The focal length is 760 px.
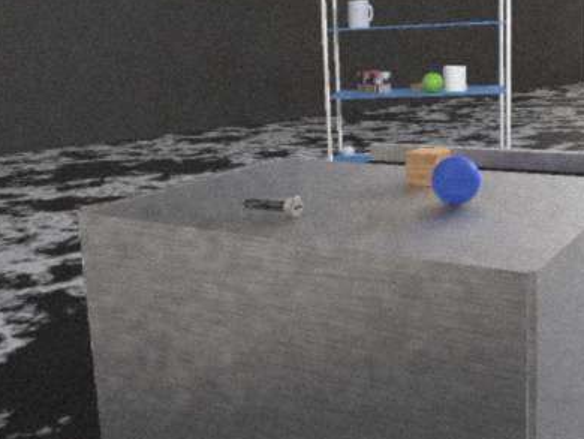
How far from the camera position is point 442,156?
749mm

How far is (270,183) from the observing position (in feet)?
2.652

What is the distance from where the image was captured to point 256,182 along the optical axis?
82.1cm

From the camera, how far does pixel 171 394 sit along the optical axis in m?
0.702

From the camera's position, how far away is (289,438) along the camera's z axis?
2.064 feet

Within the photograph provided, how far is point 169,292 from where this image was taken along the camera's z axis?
0.674 metres

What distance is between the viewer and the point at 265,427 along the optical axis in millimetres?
642

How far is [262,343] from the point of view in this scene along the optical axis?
62.3cm

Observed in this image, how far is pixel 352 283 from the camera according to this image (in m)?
0.558
